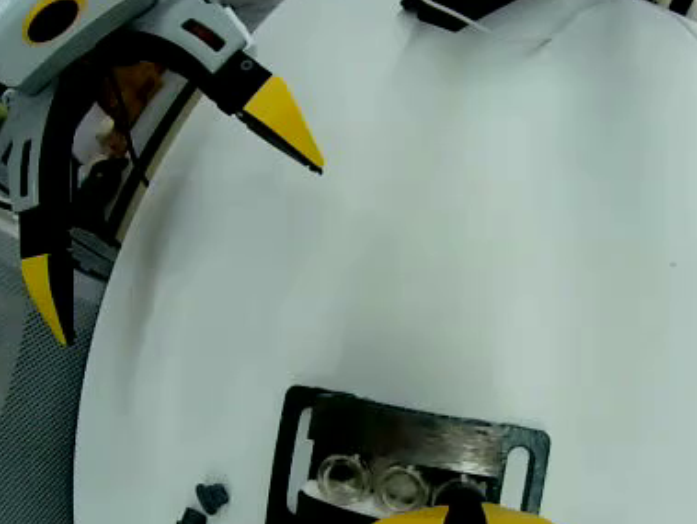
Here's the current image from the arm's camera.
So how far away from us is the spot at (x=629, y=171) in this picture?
Looks like 20.8 centimetres.

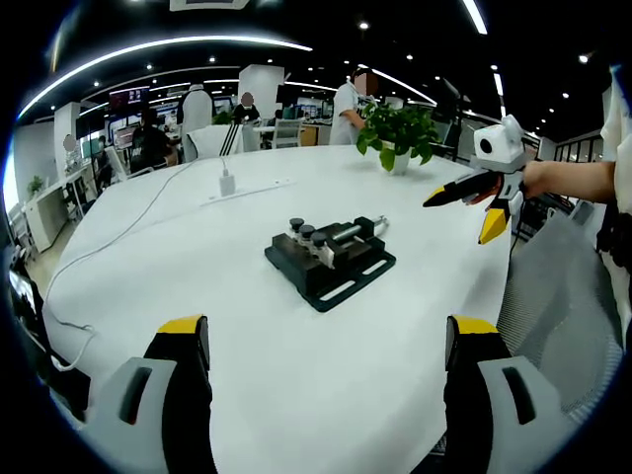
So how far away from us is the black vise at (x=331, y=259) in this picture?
Looks like 23.9 centimetres.

